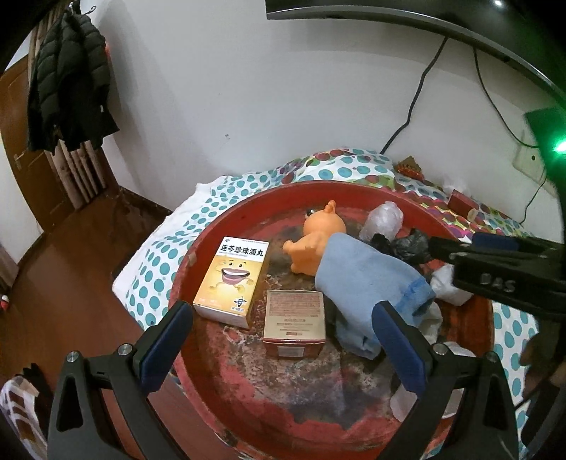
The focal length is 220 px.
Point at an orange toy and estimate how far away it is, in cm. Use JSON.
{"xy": [305, 253], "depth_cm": 20.0}
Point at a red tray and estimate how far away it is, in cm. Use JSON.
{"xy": [325, 408], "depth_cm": 13.3}
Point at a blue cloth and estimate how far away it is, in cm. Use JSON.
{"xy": [356, 277], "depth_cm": 14.8}
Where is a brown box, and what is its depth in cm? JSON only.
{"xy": [295, 328], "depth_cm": 14.4}
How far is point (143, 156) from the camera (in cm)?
99.4
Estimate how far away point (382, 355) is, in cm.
16.1
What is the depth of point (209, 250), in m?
0.231
